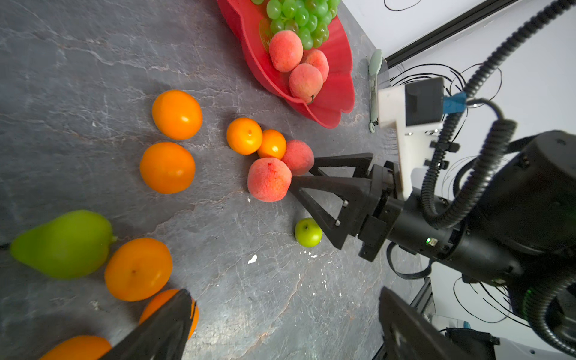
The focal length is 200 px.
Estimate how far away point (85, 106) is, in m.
0.13
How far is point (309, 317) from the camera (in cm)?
23.6
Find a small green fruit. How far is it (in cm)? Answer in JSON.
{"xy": [307, 232], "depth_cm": 22.5}
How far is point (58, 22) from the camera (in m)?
0.12
